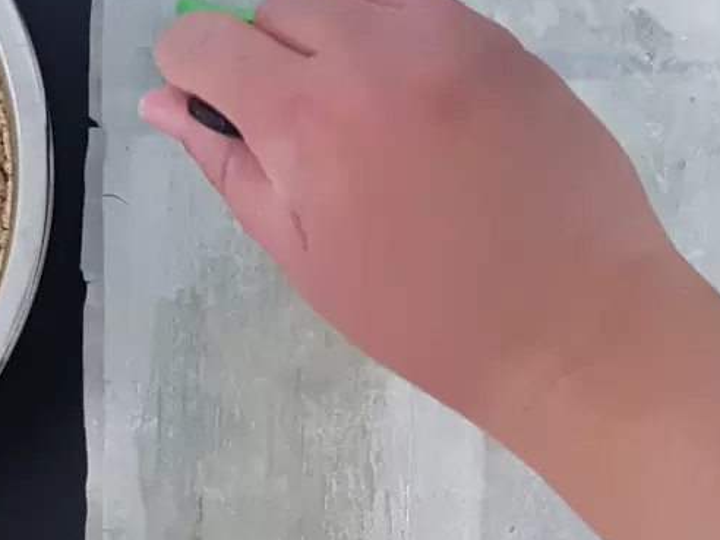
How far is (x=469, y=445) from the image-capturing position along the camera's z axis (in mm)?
589

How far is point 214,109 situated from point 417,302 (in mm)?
109

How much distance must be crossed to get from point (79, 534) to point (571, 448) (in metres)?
0.25

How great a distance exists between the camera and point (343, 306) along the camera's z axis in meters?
0.48

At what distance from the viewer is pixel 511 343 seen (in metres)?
0.45

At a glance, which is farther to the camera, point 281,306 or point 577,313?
point 281,306

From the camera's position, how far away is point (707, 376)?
0.41 m

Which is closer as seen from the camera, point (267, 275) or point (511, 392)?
point (511, 392)

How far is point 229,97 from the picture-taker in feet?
1.62

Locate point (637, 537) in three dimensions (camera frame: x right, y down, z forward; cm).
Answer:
(8, 8, 41)

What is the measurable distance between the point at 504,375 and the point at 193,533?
20cm

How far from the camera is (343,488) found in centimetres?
59

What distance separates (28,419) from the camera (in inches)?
23.3

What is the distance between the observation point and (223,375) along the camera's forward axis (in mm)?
598

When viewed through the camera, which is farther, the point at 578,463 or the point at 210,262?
the point at 210,262

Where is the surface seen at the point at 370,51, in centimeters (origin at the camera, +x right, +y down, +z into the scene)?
(0, -7, 49)

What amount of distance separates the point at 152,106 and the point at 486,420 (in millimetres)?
167

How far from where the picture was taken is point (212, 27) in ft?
1.66

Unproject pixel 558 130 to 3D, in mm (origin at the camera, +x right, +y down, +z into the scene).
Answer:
(69, -48, 482)

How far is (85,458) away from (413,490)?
0.14 meters

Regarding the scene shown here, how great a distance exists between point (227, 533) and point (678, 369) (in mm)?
247
